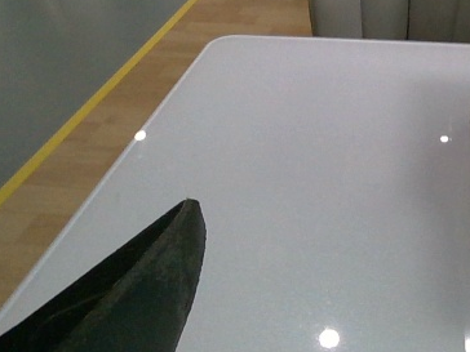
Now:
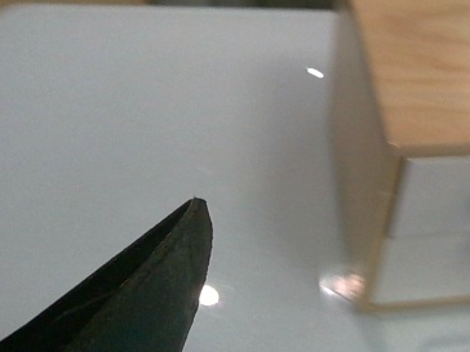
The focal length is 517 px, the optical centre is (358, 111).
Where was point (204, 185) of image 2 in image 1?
[362, 168]
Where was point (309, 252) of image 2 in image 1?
[454, 220]
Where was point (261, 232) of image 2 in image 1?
[414, 203]
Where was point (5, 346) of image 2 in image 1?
on the gripper
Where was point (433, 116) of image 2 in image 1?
out of view
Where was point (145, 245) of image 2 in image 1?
on the gripper
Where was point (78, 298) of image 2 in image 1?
on the gripper
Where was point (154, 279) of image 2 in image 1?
on the gripper
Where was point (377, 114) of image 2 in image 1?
out of view
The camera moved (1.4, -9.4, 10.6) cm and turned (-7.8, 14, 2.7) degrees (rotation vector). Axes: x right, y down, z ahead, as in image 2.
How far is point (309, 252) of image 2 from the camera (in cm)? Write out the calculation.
Match in image 1: (454, 220)
Lens distortion: small
Corrected for the turn = (454, 220) rotated by (7.8, -14, -2.7) degrees = (329, 145)
Disparity in y = 145 - 252 = -107 px
Pixels from centre = 145 - 111 = 34 px
Depth = (focal length * move down - pixels from centre * move ahead) / disparity = (517 * (-9.4) - 34 * 10.6) / (-107) = (-4859.8 - 360.4) / (-107) = -5220.2 / (-107) = 48.8 cm
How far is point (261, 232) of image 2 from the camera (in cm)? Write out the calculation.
Match in image 1: (414, 203)
Lens distortion: small
Corrected for the turn = (414, 203) rotated by (7.8, -14, -2.7) degrees = (290, 132)
Disparity in y = 132 - 232 = -100 px
Pixels from centre = 132 - 111 = 21 px
Depth = (focal length * move down - pixels from centre * move ahead) / disparity = (517 * (-9.4) - 21 * 10.6) / (-100) = (-4859.8 - 222.6) / (-100) = -5082.4 / (-100) = 50.8 cm
